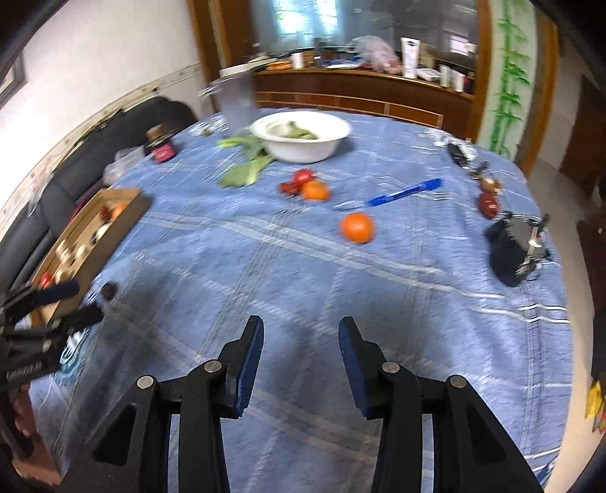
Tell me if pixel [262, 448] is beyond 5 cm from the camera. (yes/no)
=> Yes
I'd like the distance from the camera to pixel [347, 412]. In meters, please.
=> Roughly 0.140 m.
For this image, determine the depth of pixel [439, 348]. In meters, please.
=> Its depth is about 0.157 m.
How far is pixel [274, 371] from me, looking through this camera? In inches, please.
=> Approximately 6.5 in.
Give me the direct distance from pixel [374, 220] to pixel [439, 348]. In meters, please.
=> Around 0.154 m, point to point.
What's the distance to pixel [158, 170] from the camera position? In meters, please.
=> Depth: 0.410 m.
